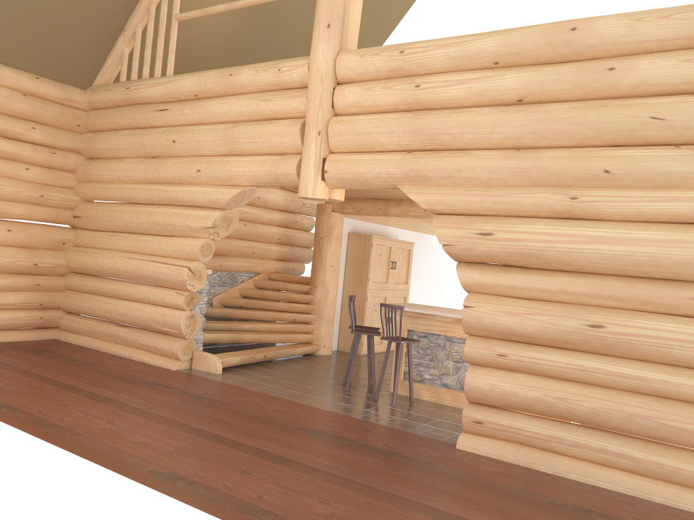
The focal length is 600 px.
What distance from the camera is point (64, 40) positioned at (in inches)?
383

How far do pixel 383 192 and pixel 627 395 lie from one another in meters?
5.45

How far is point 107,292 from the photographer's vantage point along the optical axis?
9.88 meters

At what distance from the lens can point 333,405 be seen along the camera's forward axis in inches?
299

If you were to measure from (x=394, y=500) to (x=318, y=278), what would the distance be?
23.2 feet

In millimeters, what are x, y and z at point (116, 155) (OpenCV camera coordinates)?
(-3860, -1757, 10082)

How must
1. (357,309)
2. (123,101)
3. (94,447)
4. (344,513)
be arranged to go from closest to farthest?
1. (344,513)
2. (94,447)
3. (123,101)
4. (357,309)

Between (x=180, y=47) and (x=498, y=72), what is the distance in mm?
6889

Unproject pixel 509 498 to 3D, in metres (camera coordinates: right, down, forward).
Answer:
(1.35, 1.99, 5.00)

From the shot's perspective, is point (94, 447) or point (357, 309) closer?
point (94, 447)

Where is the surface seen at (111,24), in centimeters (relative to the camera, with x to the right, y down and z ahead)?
(-392, -393, 999)

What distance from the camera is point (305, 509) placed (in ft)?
14.4

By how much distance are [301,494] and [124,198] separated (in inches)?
267

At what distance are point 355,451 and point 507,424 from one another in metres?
1.57

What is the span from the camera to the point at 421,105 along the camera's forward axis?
6992 millimetres

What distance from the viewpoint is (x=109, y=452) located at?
5180 mm

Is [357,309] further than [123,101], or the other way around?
[357,309]

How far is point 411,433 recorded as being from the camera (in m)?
6.67

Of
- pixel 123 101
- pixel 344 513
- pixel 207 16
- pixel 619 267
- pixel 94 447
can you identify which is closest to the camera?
pixel 344 513

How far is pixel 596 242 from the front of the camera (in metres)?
5.66

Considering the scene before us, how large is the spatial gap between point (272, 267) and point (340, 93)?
17.7ft

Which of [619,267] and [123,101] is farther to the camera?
[123,101]

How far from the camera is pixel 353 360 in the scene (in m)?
8.54
